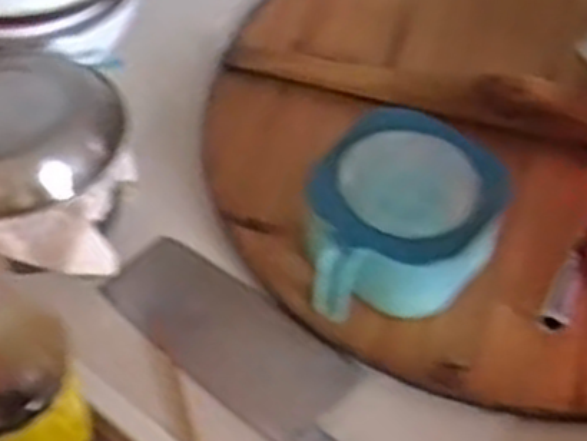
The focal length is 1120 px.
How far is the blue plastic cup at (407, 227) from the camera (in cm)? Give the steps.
Edges: (404, 108), (404, 320)
Physical span ≈ 15.3 cm
Span in the image = 320 - 108 = 212 px
Distance = focal length × physical span / span in the image = 1120 × 15.3 / 212 = 80.8 cm
